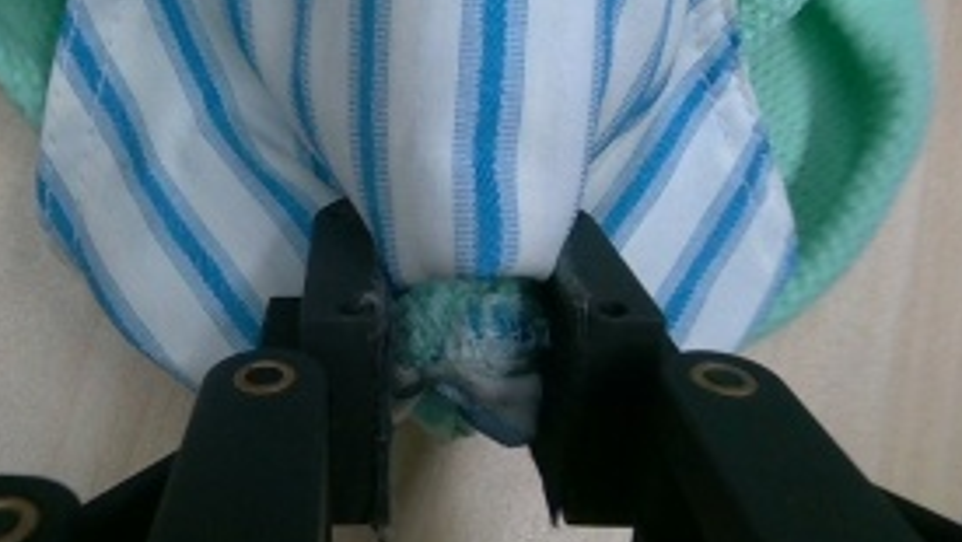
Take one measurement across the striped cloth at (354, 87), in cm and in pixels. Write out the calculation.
True size ≈ 9.0 cm
Edges: (50, 87), (746, 87)
Size in the image = 746 - 50 = 696 px
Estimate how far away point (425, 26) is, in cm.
7.7
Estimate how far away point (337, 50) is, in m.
0.082
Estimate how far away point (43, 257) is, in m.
0.111
